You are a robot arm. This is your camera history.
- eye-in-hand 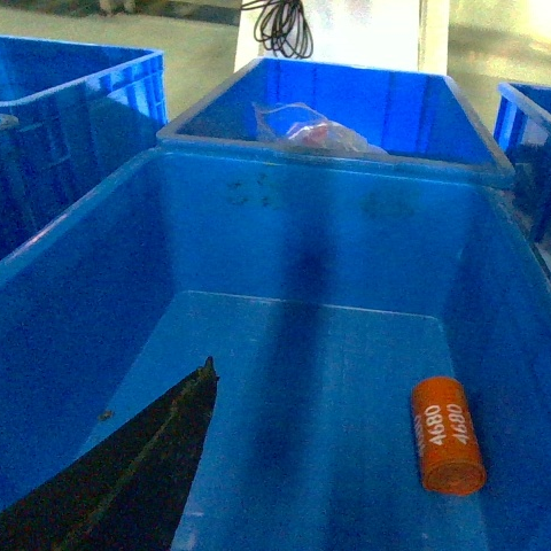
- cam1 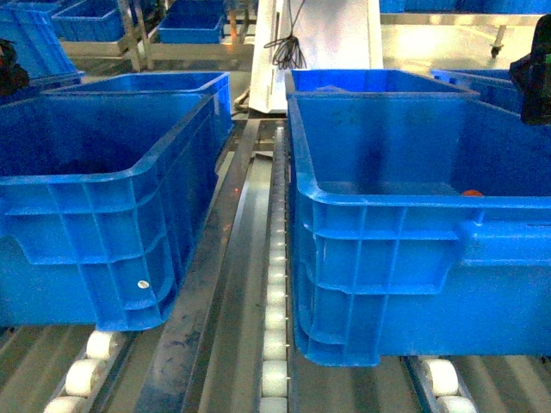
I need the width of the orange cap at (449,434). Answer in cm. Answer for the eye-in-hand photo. 4.1
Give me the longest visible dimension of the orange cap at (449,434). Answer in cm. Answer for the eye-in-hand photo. 8.8
